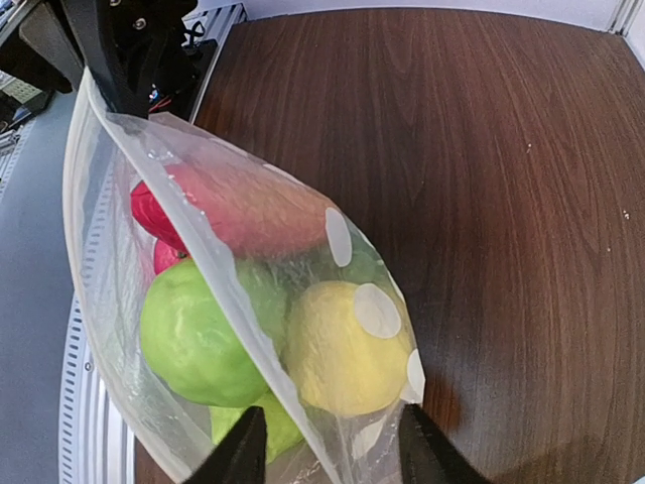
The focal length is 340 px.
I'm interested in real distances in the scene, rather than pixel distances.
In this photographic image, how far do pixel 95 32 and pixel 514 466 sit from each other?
1.288 ft

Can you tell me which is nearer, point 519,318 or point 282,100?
point 519,318

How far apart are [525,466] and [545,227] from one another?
227mm

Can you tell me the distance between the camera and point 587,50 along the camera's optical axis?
369 mm

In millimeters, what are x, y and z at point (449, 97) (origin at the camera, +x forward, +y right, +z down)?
(362, 145, -168)

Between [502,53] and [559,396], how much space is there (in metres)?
0.424

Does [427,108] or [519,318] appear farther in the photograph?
[427,108]

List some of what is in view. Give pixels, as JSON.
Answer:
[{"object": "zip strip", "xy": [217, 282]}, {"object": "yellow lemon", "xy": [343, 348]}]

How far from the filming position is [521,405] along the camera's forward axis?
24.0cm

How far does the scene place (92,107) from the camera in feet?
0.305

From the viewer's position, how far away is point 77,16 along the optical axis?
0.287ft

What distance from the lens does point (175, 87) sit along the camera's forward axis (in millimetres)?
408

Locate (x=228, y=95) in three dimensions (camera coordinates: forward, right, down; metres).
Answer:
(0.416, -0.132, -0.193)

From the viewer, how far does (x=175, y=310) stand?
0.129 meters

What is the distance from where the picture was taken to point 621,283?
0.257 meters

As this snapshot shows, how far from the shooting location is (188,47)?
0.469 meters

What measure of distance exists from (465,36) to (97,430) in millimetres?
686

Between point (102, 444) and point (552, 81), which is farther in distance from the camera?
point (552, 81)
